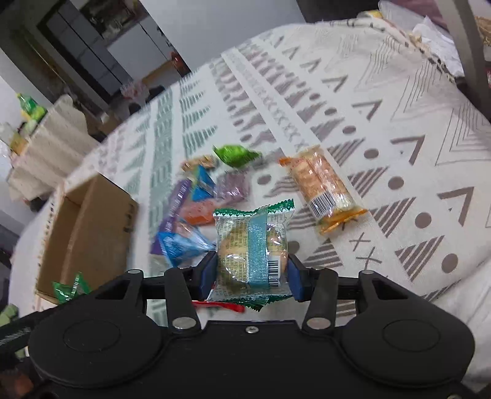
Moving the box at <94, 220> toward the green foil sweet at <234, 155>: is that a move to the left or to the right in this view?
right
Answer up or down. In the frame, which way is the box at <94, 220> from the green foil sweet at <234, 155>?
down
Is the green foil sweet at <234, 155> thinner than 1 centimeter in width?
No
